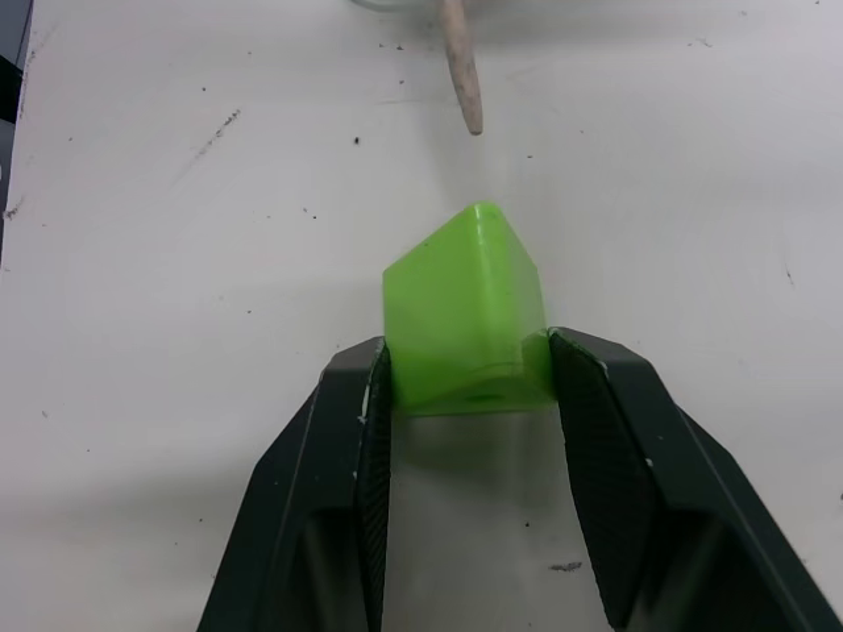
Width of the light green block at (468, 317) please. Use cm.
~2.9 cm.
